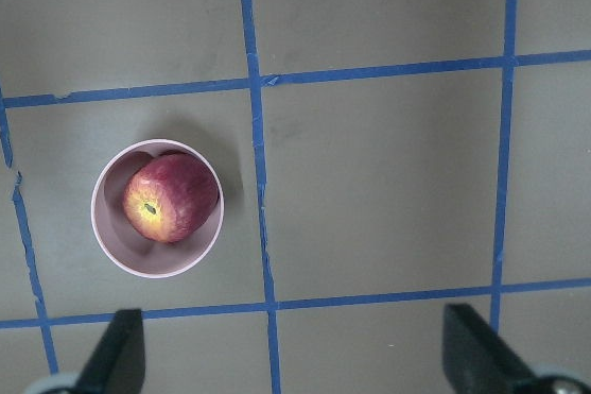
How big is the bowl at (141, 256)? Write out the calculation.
Real span ≈ 13.0 cm
Opposite edges: (157, 139), (157, 277)
Span in pixels = 277 - 139 = 138 px
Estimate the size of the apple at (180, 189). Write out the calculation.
Real span ≈ 8.4 cm
Opposite edges: (134, 226), (207, 168)
Span in pixels = √((207 - 134)² + (226 - 168)²) = 93 px
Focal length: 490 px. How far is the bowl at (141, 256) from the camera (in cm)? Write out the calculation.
Distance from the camera = focal length · real span / span in pixels = 490 · 13.0 / 138 = 46.2 cm
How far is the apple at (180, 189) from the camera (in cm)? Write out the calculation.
Distance from the camera = focal length · real span / span in pixels = 490 · 8.4 / 93 = 44.3 cm
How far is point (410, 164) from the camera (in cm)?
47.9
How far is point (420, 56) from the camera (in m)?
0.454
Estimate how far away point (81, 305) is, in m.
0.522
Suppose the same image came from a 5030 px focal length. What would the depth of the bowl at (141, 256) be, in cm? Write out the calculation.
Distance from the camera = focal length · real span / span in pixels = 5030 · 13.0 / 138 = 473.8 cm
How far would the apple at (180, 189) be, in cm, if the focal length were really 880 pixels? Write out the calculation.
Distance from the camera = focal length · real span / span in pixels = 880 · 8.4 / 93 = 79.5 cm
